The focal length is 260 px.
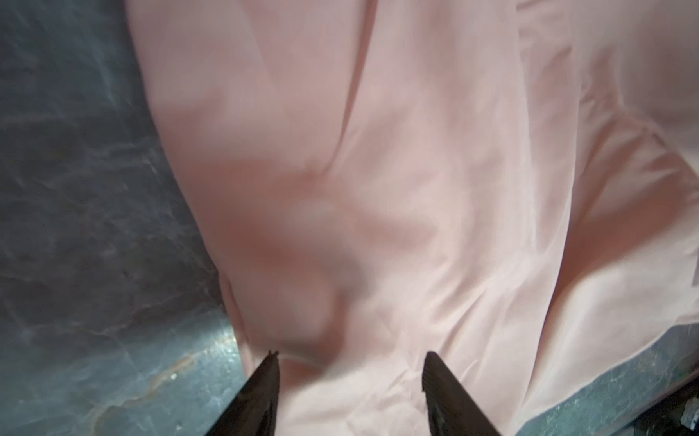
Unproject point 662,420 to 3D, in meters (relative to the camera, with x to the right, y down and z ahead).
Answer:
(0.353, 0.214, 0.294)

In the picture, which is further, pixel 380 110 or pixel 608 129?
pixel 608 129

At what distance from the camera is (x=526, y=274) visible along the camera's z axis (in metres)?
0.156

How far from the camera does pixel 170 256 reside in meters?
0.119

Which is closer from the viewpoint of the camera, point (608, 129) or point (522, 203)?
point (522, 203)

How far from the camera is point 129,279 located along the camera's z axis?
11.4 centimetres

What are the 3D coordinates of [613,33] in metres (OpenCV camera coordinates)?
(0.156, -0.101, 0.154)

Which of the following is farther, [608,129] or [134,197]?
[608,129]

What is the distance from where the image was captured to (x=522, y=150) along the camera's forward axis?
13.1 cm

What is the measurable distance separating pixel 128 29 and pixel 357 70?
3.63 inches

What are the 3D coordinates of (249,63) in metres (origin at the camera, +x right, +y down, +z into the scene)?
(-0.040, -0.057, 0.105)

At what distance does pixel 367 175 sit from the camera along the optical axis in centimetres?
11.7

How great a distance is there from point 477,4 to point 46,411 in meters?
0.242

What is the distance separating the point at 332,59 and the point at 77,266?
13.0 cm

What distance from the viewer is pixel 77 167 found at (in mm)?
105

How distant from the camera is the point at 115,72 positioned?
0.346ft

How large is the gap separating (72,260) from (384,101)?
0.142 metres

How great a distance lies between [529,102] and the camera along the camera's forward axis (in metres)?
0.146

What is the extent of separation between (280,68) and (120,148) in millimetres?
73

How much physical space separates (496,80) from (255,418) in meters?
0.152

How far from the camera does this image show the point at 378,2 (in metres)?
0.107
